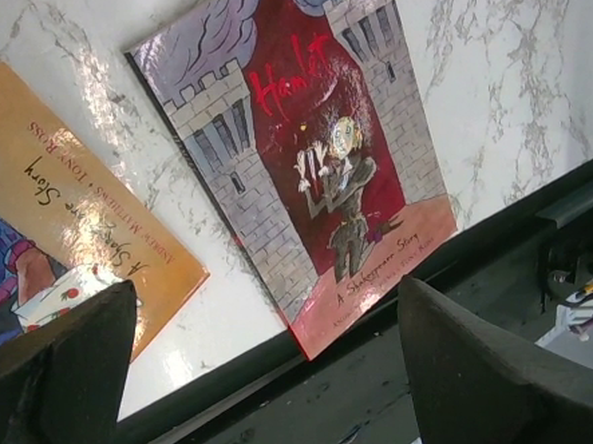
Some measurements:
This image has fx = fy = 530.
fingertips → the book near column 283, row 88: 12.3 cm
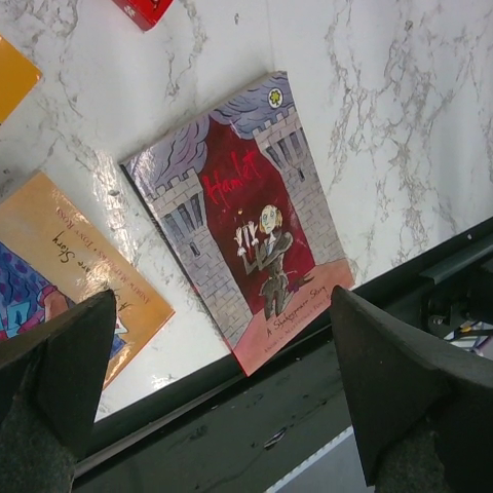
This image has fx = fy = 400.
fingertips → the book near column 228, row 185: 14.2 cm
